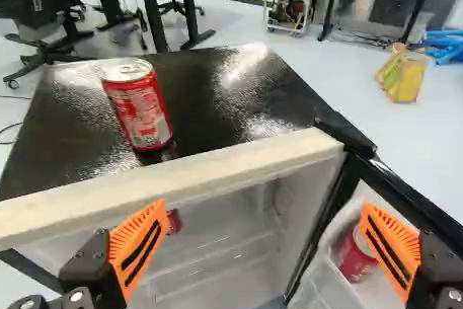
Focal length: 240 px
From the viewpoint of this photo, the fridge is 0.298 metres away.
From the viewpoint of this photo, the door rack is 0.454 metres away.
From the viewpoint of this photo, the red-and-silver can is 0.275 metres away.
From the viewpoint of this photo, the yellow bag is 1.895 metres away.
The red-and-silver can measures 0.054 metres across.
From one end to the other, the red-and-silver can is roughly 0.114 metres.
